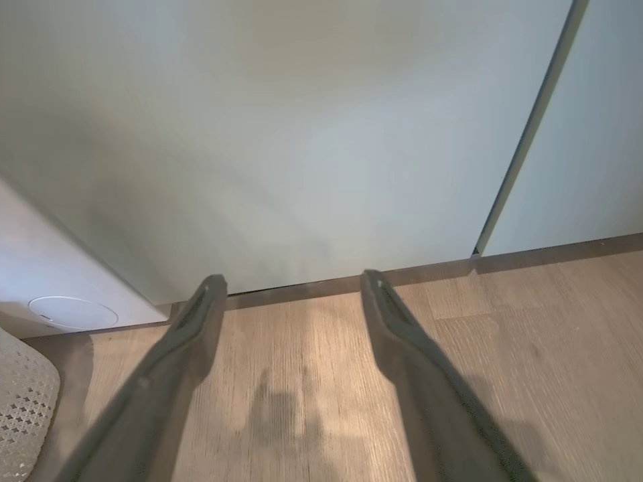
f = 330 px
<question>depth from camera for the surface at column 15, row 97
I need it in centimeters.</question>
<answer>18.3 centimeters or so.</answer>
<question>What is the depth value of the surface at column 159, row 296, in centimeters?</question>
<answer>I'd say 39.7 centimeters.</answer>
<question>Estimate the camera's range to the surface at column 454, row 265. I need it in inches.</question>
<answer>It's 20.1 inches away.</answer>
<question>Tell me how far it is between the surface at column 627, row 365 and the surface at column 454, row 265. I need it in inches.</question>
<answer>Best guess: 9.0 inches.</answer>
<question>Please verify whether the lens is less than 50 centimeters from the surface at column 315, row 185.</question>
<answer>yes</answer>
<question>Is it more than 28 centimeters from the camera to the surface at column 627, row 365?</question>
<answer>yes</answer>
